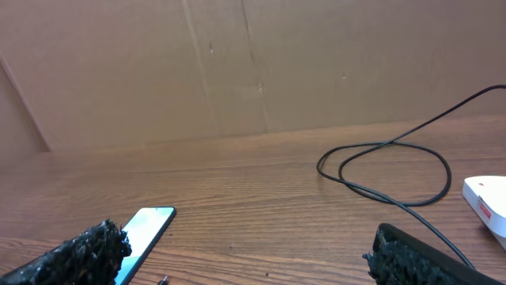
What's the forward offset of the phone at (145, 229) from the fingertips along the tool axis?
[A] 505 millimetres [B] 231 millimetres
[B] 231 millimetres
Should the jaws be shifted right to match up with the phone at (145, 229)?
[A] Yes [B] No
[B] No
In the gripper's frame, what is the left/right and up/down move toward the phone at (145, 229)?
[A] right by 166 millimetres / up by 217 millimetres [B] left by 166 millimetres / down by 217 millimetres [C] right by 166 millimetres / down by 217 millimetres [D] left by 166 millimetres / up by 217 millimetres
[B] left by 166 millimetres / down by 217 millimetres
